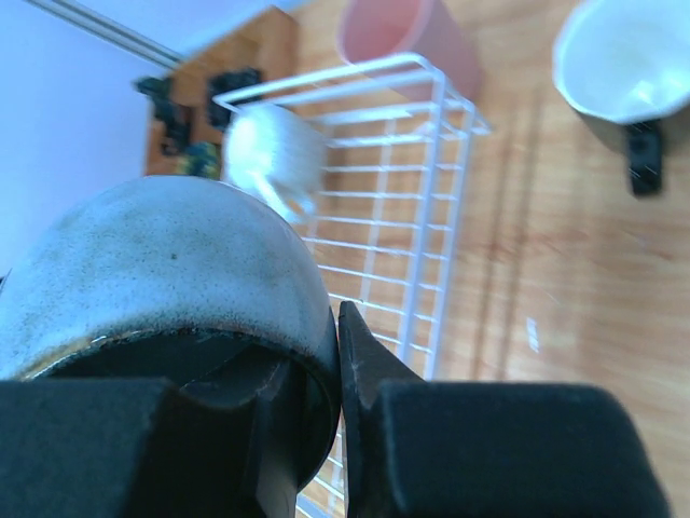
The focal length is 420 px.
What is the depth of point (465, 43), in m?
0.365
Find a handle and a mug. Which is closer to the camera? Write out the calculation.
Handle: pixel (645, 142), depth ≈ 22.7 cm
Mug: pixel (274, 151), depth ≈ 40.5 cm
Depths: 22.7 < 40.5
Closer to the camera: handle
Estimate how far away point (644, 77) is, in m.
0.294
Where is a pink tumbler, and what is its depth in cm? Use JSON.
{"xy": [377, 27], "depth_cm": 36.6}
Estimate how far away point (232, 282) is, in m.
0.093
